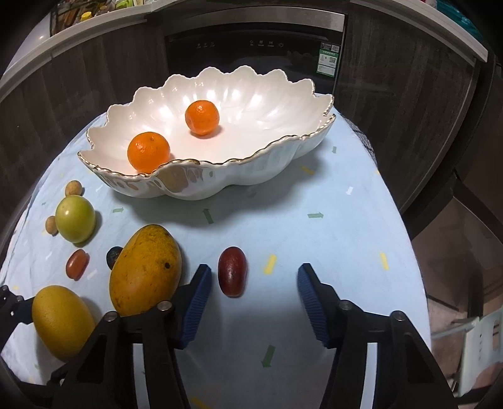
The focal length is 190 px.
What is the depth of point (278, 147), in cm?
10.5
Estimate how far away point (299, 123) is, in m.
0.200
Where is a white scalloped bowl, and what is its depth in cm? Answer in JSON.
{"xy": [201, 189], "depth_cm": 11.9}
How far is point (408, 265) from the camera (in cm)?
12.2
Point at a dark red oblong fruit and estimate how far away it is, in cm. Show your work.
Position in the image: (232, 275)
Edge pixels: (232, 246), (232, 298)
Size in pixels = 298 − 246 = 52 px
Physical size ≈ 3.4 cm
Distance from the camera = focal length × physical size ÷ size in pixels = 190 × 3.4 ÷ 52 = 12.4 cm
